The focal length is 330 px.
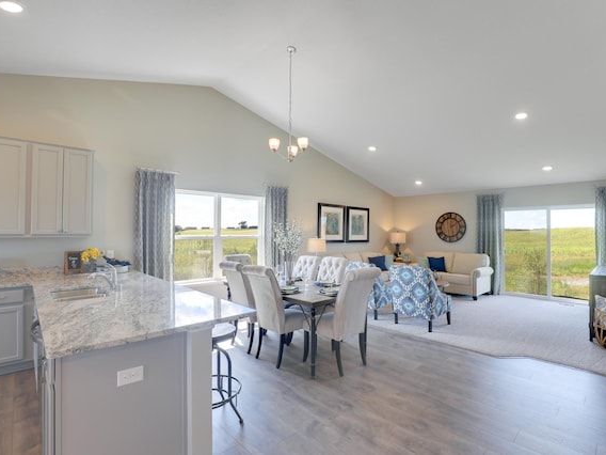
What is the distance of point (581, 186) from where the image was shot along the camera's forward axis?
6208 mm

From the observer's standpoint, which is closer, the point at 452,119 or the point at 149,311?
the point at 149,311

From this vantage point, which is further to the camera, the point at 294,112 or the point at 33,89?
the point at 294,112

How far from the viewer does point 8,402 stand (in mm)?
2794

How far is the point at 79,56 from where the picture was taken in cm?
349

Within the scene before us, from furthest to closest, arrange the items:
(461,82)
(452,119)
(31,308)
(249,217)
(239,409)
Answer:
(249,217) → (452,119) → (461,82) → (31,308) → (239,409)

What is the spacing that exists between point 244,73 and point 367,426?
14.5ft

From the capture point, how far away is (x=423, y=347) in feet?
13.1

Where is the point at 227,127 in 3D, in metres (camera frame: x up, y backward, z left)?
(1.66, -5.51, 1.25)

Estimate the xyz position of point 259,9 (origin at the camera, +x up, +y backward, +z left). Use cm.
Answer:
(204, -309, 40)

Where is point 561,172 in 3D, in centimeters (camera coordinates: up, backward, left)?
(101, -591, -475)

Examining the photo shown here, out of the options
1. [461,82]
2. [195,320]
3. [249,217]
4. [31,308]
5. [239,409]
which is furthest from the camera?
[249,217]

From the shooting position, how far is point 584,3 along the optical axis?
2.83m

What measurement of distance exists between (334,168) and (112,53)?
15.4ft

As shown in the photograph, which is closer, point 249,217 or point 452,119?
point 452,119

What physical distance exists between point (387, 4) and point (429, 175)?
15.2 ft

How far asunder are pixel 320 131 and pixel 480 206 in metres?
4.15

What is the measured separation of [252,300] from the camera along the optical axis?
12.8 ft

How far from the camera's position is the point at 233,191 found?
5.58 m

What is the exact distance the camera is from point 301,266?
5.57m

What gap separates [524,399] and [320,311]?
198 cm

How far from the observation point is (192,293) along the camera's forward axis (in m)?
2.68

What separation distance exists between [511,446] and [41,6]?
4.63m
